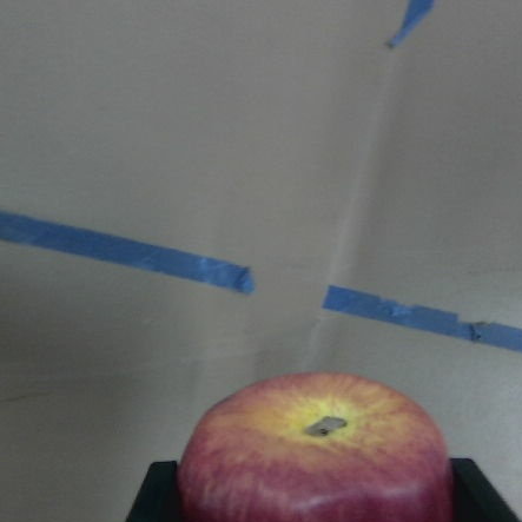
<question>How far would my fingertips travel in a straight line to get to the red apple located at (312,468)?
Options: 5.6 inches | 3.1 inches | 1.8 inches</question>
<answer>1.8 inches</answer>
